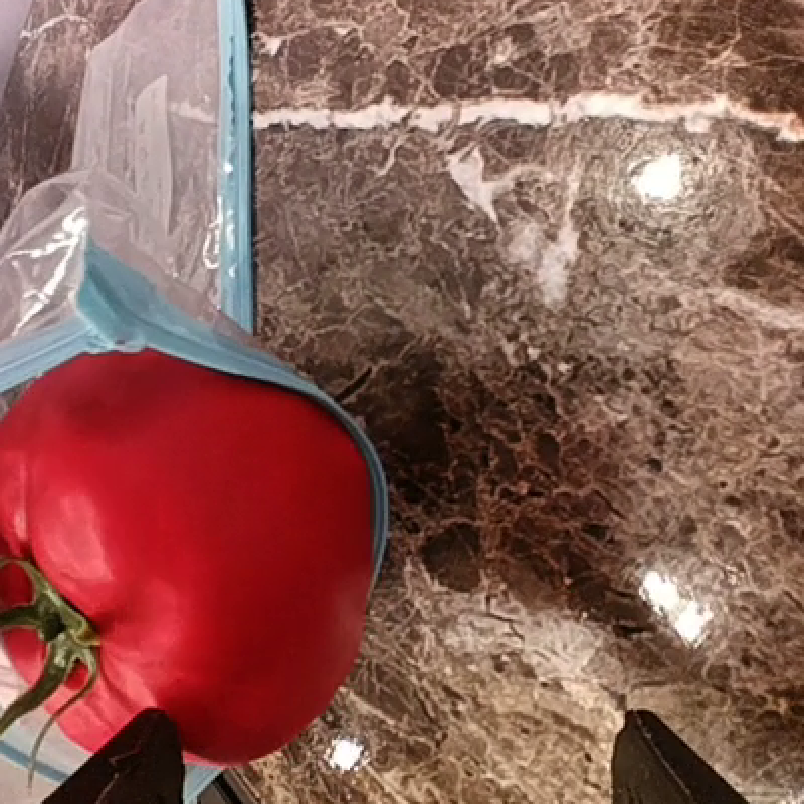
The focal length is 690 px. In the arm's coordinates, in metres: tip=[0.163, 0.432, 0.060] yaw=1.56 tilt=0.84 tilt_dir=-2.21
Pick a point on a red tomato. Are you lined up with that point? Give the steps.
Red tomato: pixel (187, 501)
Going straight down, the gripper lands at: (560, 660)
Error right in the image ≈ -0.021 m
Error up in the image ≈ 0.038 m
Image right, in the arm's axes = (cos(yaw), sin(yaw)) = (cos(1.56), sin(1.56)) = (0.011, 1.000)
Image up, in the arm's axes = (-sin(yaw), cos(yaw)) = (-1.000, 0.011)
Move = error right · image right + error up · image up = -0.021 · (0.011, 1.000) + 0.038 · (-1.000, 0.011) = (-0.038, -0.021) m
New position = tip + move = (0.163, 0.432) + (-0.038, -0.021) = (0.125, 0.411) m
Length of the move = √((-0.038)² + (-0.021)²) = 0.043 m
Lined up (within 0.02 m)? 0.043 ≥ 0.02, so no
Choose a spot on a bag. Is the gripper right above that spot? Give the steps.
Bag: pixel (175, 97)
Going straight down, the gripper lands at: (560, 660)
Error right in the image ≈ -0.154 m
Error up in the image ≈ 0.167 m
Image right, in the arm's axes = (cos(yaw), sin(yaw)) = (cos(1.56), sin(1.56)) = (0.011, 1.000)
Image up, in the arm's axes = (-sin(yaw), cos(yaw)) = (-1.000, 0.011)
Move = error right · image right + error up · image up = -0.154 · (0.011, 1.000) + 0.167 · (-1.000, 0.011) = (-0.169, -0.152) m
New position = tip + move = (0.163, 0.432) + (-0.169, -0.152) = (-0.006, 0.280) m
Length of the move = √((-0.169)² + (-0.152)²) = 0.227 m
Lined up (within 0.02 m)? 0.227 ≥ 0.02, so no
